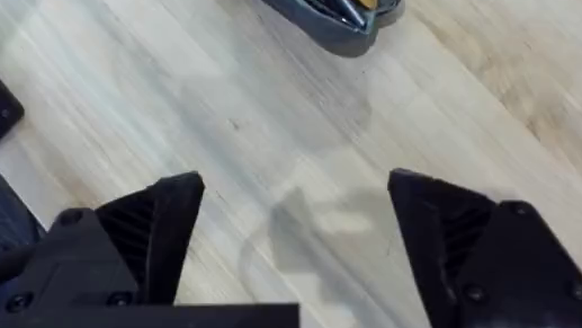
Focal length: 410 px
the surface at (213, 80) depth (from camera): 44.0 centimetres
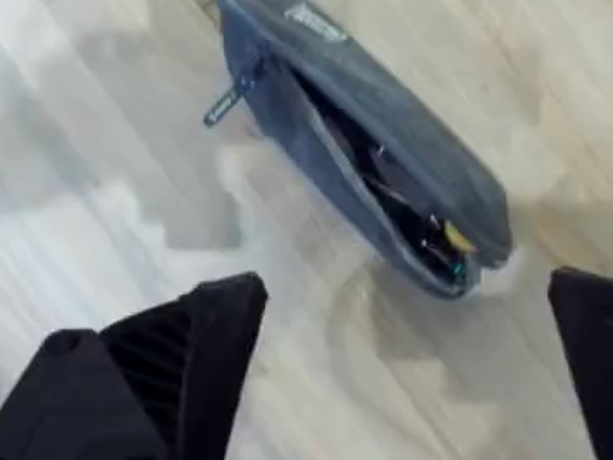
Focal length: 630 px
the bag at pixel (360, 124) depth (from camera): 35.1 centimetres
